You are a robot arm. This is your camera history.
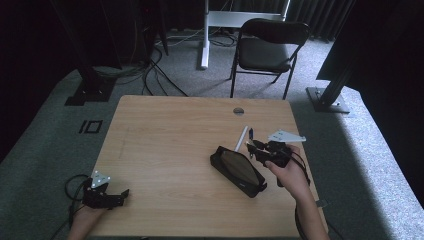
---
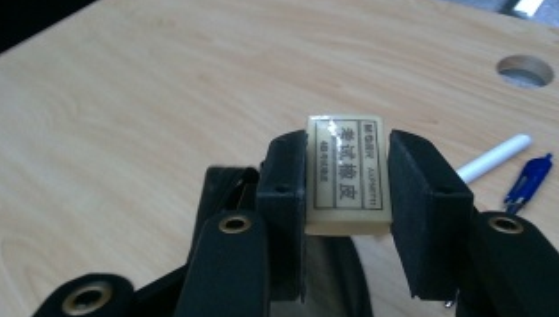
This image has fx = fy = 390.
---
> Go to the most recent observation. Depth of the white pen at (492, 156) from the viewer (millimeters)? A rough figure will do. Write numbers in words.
Two hundred eighty millimetres.
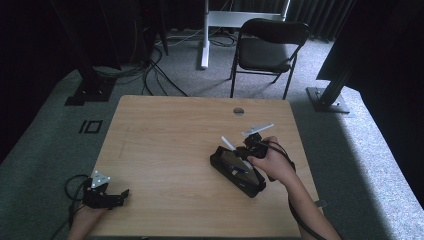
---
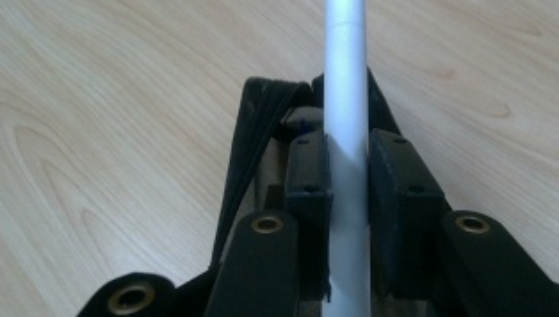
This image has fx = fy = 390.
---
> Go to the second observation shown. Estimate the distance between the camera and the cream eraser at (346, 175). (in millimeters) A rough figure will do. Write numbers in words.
One hundred three millimetres.
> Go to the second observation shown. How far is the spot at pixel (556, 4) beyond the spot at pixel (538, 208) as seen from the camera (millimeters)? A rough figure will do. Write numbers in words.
One thousand ninety-seven millimetres.
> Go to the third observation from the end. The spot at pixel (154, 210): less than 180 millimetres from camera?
No.
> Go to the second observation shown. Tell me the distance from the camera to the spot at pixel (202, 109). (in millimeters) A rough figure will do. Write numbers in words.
Three hundred eighty-three millimetres.
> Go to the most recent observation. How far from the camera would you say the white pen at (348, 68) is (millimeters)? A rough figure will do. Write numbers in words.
One hundred fifteen millimetres.
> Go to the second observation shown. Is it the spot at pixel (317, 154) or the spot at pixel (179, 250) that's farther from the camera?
The spot at pixel (179, 250).
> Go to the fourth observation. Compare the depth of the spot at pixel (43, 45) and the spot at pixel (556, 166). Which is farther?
The spot at pixel (43, 45).
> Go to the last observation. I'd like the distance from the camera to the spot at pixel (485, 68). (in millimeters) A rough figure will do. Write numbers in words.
Two hundred thirty-nine millimetres.
